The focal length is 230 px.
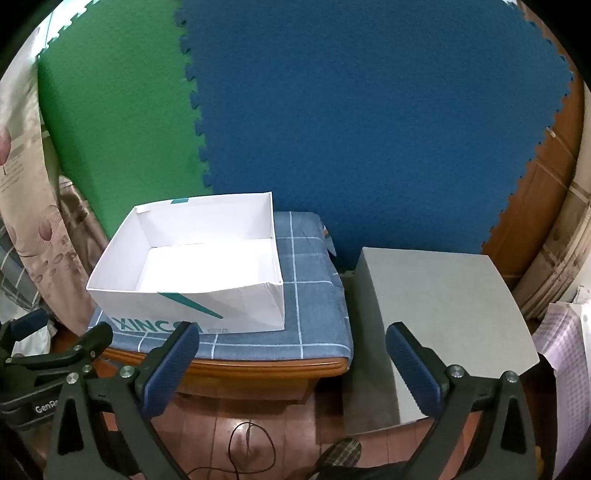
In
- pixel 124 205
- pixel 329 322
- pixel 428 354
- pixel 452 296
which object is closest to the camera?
pixel 428 354

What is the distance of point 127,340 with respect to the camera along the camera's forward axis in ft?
0.923

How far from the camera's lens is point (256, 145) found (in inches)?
19.18

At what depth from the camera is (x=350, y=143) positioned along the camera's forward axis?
47.2 centimetres

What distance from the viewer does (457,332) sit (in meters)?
0.352

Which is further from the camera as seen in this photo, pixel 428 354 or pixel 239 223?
pixel 239 223

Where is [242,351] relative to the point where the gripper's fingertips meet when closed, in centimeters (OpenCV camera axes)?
(-7.0, 9.9, 16.5)

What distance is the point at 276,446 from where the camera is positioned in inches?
20.49

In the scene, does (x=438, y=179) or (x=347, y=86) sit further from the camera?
(x=438, y=179)

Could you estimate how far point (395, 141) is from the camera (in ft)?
1.477

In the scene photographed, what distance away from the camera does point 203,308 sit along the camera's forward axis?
0.862 feet

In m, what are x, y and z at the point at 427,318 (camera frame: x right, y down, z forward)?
(0.272, 0.128, 0.382)

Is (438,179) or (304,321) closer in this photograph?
(304,321)

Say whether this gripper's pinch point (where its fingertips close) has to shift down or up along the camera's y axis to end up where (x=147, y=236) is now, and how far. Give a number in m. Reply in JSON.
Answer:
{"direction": "up", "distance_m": 0.076}

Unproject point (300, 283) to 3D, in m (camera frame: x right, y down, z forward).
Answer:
(0.016, 0.051, 0.403)

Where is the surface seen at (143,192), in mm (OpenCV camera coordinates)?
(-452, -191, 566)

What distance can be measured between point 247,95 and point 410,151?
0.404 meters

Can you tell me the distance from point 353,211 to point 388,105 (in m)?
0.301

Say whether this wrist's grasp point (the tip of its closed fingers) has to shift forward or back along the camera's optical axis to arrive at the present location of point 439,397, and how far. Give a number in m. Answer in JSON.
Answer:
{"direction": "back", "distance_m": 0.075}

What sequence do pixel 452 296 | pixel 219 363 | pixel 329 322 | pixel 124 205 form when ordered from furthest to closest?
pixel 124 205 > pixel 452 296 > pixel 329 322 > pixel 219 363

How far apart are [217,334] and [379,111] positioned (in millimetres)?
542

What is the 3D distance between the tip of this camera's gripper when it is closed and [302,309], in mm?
239

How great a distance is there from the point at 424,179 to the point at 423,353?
1.899 ft

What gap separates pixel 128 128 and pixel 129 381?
0.666 metres

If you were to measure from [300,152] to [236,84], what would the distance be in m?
0.221

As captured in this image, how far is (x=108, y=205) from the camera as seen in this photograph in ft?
1.922

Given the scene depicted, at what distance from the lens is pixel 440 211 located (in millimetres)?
568
